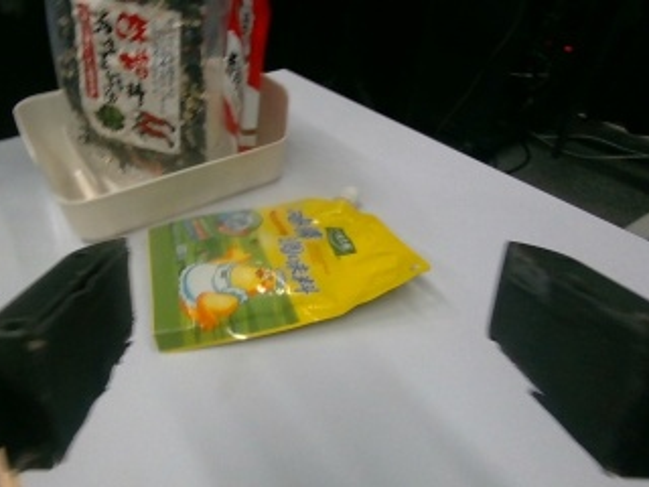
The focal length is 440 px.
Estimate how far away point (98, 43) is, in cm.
36.2
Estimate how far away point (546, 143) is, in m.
1.765
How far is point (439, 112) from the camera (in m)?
1.529
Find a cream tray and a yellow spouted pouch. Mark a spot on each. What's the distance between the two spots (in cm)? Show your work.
Cream tray: pixel (104, 214), depth ≈ 36.7 cm
Yellow spouted pouch: pixel (262, 270), depth ≈ 33.1 cm
Offset across the image ≈ 14.0 cm
Depth offset = 36.7 − 33.1 = 3.6 cm
Straight-line distance = √(offset across the image² + depth offset²) = √(14.0² + 3.6²) = 14.5 cm
